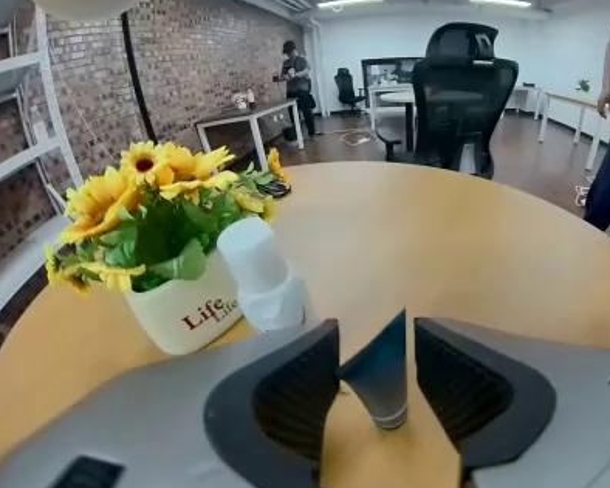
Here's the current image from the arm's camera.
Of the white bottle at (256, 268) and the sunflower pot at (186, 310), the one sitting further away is the sunflower pot.
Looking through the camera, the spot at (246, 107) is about 2.689m away.
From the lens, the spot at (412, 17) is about 3.206m away.
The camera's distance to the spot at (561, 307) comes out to 0.146m.
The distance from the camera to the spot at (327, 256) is 0.307m.
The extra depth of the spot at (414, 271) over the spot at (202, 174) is 0.043m.
